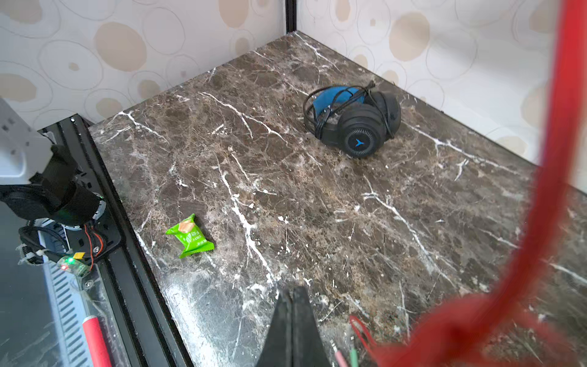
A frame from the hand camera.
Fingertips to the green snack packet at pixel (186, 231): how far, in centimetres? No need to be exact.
approximately 31 cm

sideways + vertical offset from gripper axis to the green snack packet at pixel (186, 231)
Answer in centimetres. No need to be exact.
left by 17 cm, down by 14 cm

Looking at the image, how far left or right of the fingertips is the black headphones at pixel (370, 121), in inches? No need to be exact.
right by 6 in

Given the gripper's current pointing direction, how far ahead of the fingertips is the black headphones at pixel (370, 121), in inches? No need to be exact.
approximately 13 in

